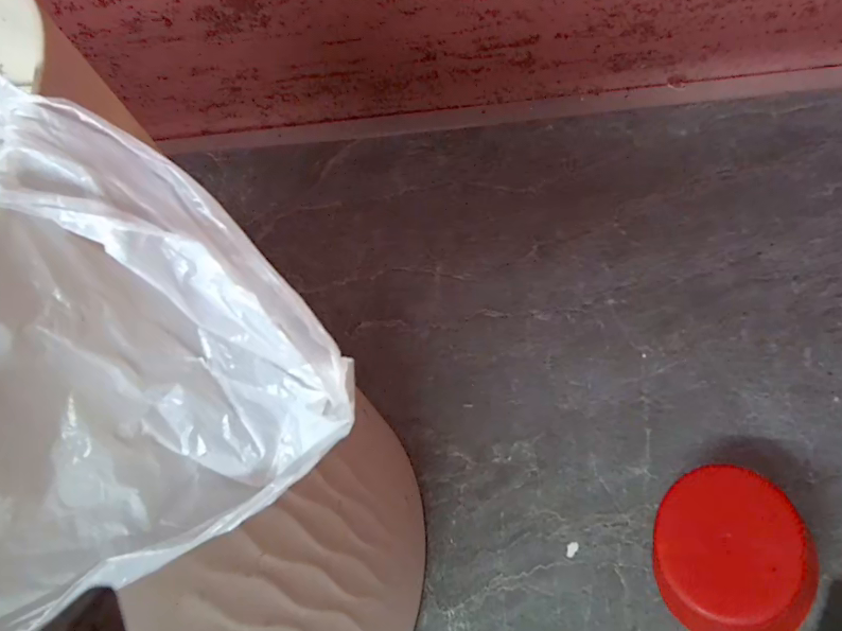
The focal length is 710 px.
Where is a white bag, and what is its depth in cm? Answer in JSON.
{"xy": [105, 392], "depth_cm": 16.3}
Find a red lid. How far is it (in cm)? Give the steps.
Location: (734, 556)
Edges: (653, 558), (814, 558)
Size in the image = 814 − 653 = 161 px
Actual size ≈ 6.6 cm
Distance from the camera = focal length × actual size / size in the image = 710 × 6.6 / 161 = 29.1 cm
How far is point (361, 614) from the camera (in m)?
0.313
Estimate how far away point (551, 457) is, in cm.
39.3
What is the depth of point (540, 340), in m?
0.434
